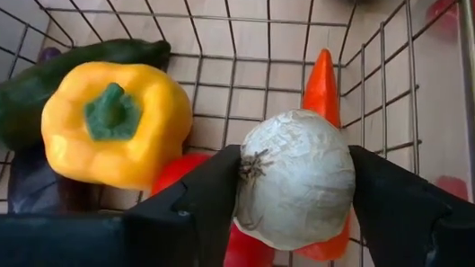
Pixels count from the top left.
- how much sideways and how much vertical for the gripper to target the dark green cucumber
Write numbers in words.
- left by fifteen centimetres / up by one centimetre
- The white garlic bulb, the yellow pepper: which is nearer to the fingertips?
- the white garlic bulb
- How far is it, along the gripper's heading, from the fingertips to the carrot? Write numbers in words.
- nine centimetres
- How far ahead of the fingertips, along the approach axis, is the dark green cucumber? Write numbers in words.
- seven centimetres
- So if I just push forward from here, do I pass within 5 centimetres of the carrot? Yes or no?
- yes
